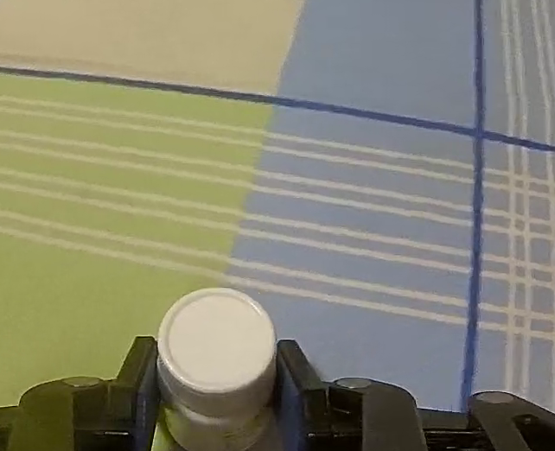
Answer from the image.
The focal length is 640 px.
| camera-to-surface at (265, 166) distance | 21.7 centimetres |
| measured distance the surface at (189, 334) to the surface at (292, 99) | 13.7 centimetres |
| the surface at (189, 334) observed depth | 11.7 centimetres |
